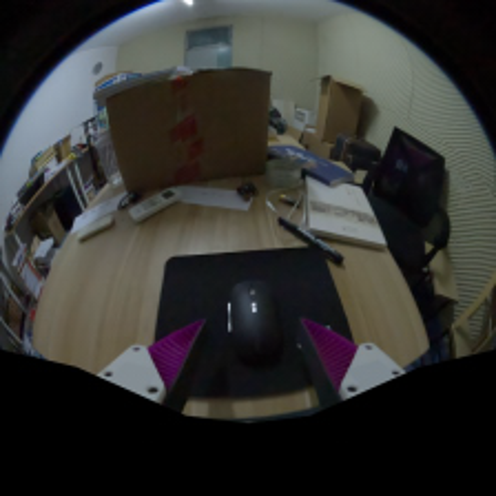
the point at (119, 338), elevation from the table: 0.0 inches
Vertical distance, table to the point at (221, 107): 8.0 inches
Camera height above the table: 9.3 inches
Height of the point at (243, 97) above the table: 8.9 inches
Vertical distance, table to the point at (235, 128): 5.7 inches
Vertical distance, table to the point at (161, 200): 0.7 inches
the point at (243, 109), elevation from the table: 7.7 inches
